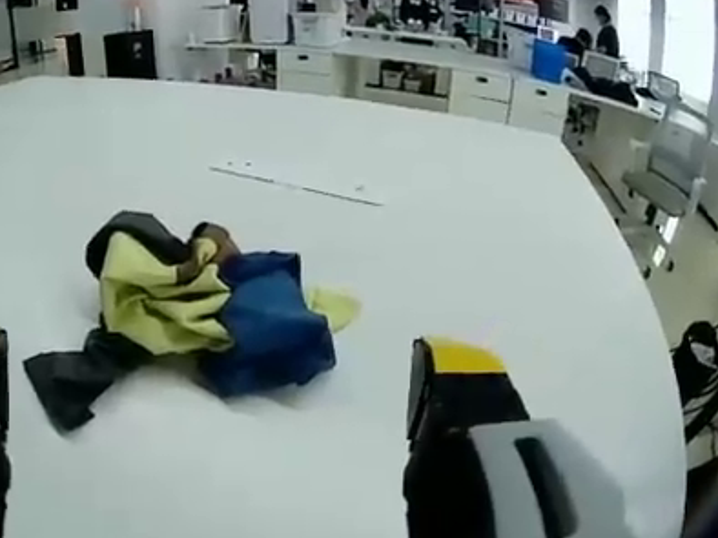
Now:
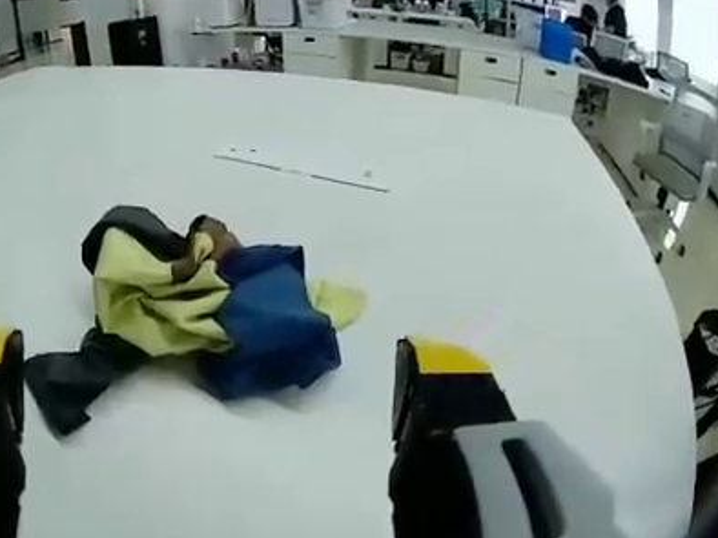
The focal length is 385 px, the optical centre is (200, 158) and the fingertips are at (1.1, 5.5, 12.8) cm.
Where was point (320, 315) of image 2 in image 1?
[318, 317]
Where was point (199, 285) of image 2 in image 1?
[201, 287]
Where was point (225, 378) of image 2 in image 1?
[226, 375]
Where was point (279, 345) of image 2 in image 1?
[276, 346]
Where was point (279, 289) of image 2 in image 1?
[277, 293]
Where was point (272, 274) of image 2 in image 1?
[269, 279]
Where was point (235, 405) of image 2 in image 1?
[235, 402]
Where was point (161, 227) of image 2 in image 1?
[164, 232]
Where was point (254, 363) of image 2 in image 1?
[252, 363]
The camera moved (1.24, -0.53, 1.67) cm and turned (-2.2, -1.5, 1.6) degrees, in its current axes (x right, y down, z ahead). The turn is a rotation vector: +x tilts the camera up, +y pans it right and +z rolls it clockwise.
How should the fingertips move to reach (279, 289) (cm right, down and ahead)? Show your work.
Same point in image 1: (277, 293)
Lens distortion: small
Without the rotation = (277, 293) rotated by (2.2, 1.5, -1.6) degrees = (290, 275)
Shift in y = 275 - 289 = -14 px
Pixels from centre = 275 - 158 = 117 px
Depth = (focal length × move down - pixels from centre × move ahead) / shift = (385 × (-0.53) - 117 × 1.67) / (-14) = (-204.05 - 195.39) / (-14) = -399.44 / (-14) = 28.5 cm
Right of the camera ≈ 6.2 cm
Down from the camera ≈ 10.3 cm
From the fingertips = (right, down, depth) - fingertips = (6.2, 10.3, 28.5) - (1.1, 5.5, 12.8) = (5.1, 4.8, 15.7) cm
Between the fingers? no
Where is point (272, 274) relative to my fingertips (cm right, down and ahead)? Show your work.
Same point in image 1: (269, 279)
Lens distortion: too large to triangulate
Depth ≈ 29.7 cm
Right of the camera ≈ 5.8 cm
Down from the camera ≈ 9.4 cm
From the fingertips = (right, down, depth) - fingertips = (5.8, 9.4, 29.7) - (1.1, 5.5, 12.8) = (4.7, 3.9, 16.9) cm
Between the fingers? no
